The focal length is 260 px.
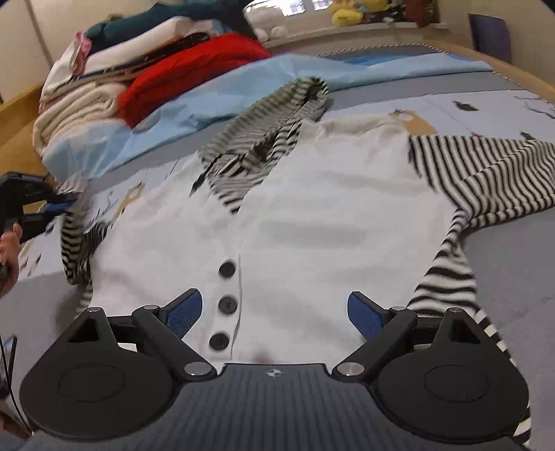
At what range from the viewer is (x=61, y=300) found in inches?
14.98

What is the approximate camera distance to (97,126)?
83.0cm

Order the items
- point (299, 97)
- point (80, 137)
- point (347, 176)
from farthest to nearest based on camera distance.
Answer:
point (80, 137), point (299, 97), point (347, 176)

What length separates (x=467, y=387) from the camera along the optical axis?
39mm

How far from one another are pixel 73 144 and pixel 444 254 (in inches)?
47.91

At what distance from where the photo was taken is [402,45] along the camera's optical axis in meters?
0.984

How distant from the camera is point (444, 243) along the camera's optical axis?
0.192 metres

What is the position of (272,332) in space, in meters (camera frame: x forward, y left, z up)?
(0.218, -0.002, -0.088)

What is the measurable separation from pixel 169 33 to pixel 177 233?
889 millimetres

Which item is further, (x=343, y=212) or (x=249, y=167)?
(x=249, y=167)

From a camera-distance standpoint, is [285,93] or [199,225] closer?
[199,225]

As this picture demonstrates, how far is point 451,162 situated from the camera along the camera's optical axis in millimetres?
301

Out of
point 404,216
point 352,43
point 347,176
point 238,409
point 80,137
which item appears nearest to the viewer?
point 238,409

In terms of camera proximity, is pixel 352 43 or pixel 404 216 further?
pixel 352 43

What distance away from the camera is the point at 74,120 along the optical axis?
844 millimetres

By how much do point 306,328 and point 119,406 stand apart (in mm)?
186

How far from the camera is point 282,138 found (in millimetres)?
454

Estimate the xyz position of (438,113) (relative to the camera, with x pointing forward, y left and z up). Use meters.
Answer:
(0.413, -0.351, 0.248)

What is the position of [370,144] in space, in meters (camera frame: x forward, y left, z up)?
(0.355, -0.152, 0.133)

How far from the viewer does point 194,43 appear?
775 millimetres

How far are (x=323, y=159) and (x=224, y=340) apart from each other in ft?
0.931

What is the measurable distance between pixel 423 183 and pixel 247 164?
285 mm

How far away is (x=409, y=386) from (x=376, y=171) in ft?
1.008
